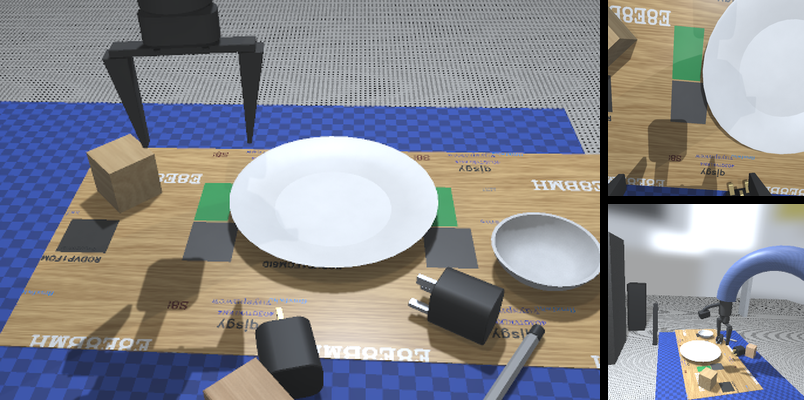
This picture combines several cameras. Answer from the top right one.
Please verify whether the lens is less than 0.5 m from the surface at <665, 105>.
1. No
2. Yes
2
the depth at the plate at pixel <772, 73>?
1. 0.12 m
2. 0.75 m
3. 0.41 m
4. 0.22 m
4
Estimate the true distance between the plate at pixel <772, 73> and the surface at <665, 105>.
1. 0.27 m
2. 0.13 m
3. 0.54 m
2
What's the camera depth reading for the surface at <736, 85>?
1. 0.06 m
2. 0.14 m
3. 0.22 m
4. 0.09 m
3
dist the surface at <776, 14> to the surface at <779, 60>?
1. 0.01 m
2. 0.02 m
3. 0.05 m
3
